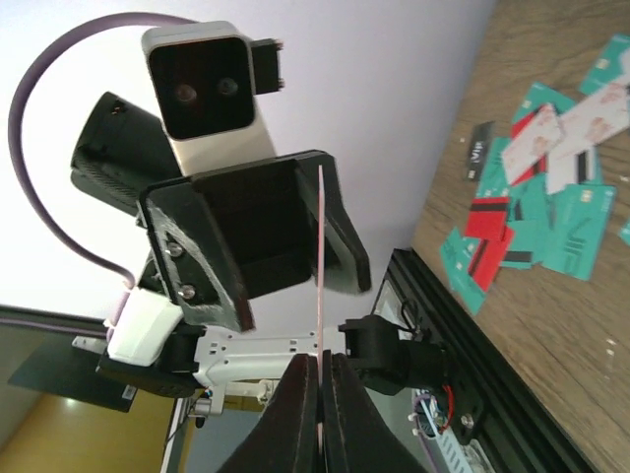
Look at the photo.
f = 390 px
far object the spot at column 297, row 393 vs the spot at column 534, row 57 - The spot at column 534, row 57
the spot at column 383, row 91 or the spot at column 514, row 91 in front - The spot at column 514, row 91
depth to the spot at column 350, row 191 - 743 mm
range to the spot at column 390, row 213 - 766 mm
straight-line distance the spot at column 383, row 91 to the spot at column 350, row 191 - 190 mm
